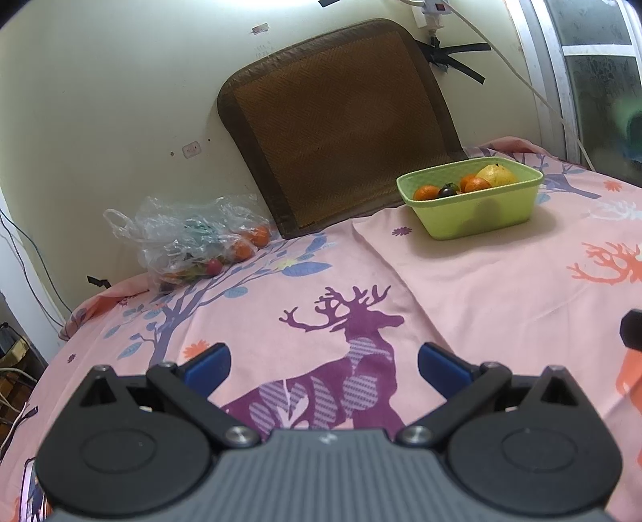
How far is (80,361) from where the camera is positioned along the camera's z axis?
344 millimetres

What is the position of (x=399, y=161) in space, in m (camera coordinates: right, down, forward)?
(0.130, -0.206, 0.500)

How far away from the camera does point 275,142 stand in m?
0.47

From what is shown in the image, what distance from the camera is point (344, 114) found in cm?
45.7

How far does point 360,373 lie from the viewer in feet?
0.64

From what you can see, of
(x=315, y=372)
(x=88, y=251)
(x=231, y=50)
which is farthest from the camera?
(x=88, y=251)

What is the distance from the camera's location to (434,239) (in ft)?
1.05

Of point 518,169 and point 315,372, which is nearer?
point 315,372

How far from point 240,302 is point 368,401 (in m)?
0.22

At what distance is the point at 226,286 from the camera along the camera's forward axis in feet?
1.30

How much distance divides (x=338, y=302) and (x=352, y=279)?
0.04m

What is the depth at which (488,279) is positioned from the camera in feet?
0.75

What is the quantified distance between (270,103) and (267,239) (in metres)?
0.24

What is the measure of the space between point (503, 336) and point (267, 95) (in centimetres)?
48.2

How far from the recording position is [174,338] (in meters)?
0.32

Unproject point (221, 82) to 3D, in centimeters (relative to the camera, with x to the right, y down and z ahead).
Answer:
(-18.5, -33.6, 41.8)

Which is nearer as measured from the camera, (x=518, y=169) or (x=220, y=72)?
(x=518, y=169)
